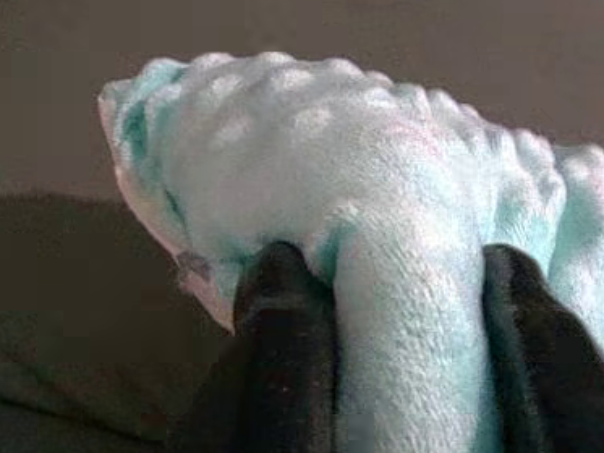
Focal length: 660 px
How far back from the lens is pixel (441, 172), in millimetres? 93 mm
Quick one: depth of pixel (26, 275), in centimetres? 28.0 cm
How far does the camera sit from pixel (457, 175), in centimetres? 9.9 cm
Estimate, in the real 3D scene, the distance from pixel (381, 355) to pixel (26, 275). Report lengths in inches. 9.6 in
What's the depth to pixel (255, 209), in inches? 4.4 in
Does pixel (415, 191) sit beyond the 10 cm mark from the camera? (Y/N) N
